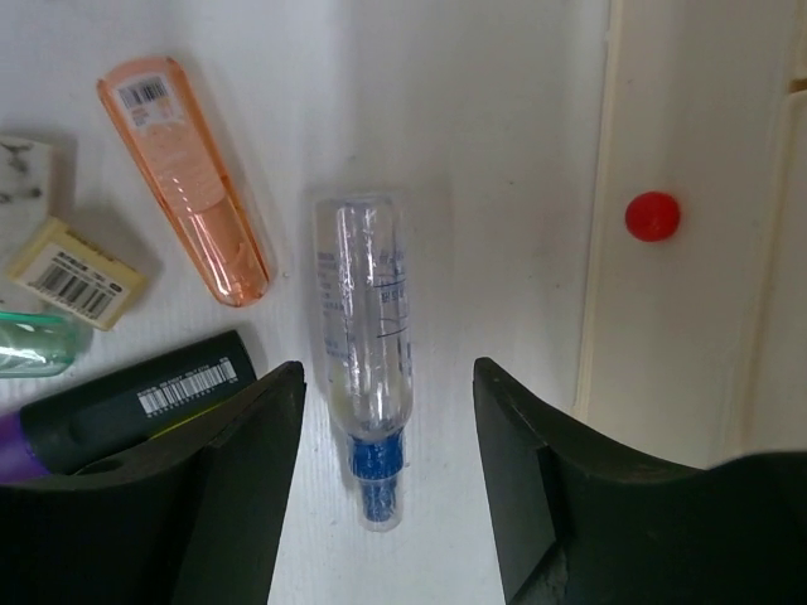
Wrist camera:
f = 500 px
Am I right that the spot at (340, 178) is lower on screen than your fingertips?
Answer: No.
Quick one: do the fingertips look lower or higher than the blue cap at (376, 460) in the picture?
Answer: The fingertips are higher in the picture.
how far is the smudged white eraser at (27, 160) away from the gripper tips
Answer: My estimate: 12.7 centimeters.
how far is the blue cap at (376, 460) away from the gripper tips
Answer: My estimate: 5.7 centimeters.
